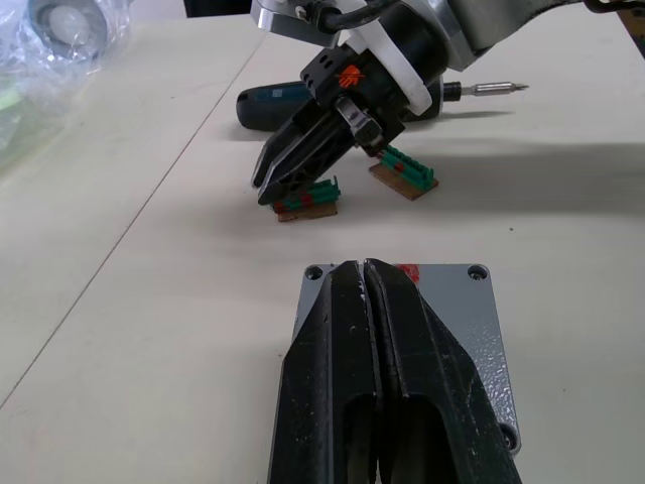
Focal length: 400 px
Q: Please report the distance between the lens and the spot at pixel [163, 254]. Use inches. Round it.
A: 10 inches
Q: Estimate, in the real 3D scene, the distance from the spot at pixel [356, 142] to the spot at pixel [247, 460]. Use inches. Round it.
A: 7 inches
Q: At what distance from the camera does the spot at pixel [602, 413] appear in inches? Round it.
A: 6 inches
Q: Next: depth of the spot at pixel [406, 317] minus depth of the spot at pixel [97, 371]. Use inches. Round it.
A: -5 inches
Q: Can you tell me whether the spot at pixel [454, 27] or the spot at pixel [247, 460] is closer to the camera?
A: the spot at pixel [247, 460]
